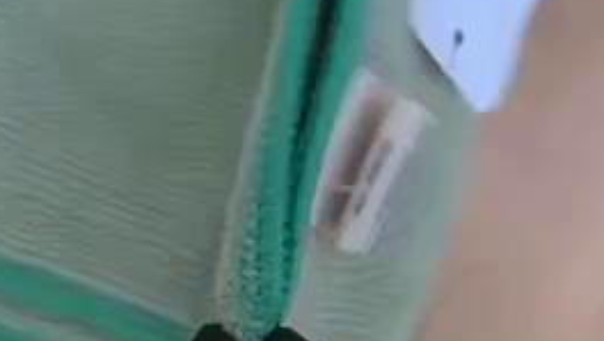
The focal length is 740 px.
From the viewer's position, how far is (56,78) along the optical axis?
13.8cm

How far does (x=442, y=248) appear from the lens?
0.576 ft

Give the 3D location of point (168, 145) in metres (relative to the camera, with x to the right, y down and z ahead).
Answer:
(-0.027, -0.005, 0.147)

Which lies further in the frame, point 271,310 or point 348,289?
point 348,289

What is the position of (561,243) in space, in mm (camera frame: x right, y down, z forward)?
(61, 18, 191)

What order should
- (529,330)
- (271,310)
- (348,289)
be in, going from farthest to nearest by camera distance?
(529,330)
(348,289)
(271,310)

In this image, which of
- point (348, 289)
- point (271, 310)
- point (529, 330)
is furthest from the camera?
point (529, 330)

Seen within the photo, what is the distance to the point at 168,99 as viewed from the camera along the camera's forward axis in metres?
0.147

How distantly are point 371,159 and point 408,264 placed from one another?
0.026 m

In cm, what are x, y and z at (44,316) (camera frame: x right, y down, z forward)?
(-4.9, 2.8, 13.5)

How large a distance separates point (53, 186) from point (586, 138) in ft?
0.424

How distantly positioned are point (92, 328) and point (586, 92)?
0.131 m

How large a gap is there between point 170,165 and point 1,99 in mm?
35

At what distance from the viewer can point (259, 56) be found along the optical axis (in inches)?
6.10

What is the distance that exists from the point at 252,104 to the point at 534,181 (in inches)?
2.94

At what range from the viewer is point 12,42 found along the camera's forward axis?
13.4 centimetres

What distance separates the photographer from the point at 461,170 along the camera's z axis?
0.583ft

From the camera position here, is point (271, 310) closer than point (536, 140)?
Yes

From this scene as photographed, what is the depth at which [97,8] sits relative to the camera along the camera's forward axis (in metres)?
0.142

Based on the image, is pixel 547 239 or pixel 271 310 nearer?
pixel 271 310

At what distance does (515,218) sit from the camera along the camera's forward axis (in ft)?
0.607

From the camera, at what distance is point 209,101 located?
15.0 cm

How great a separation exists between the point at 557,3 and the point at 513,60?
0.061 ft
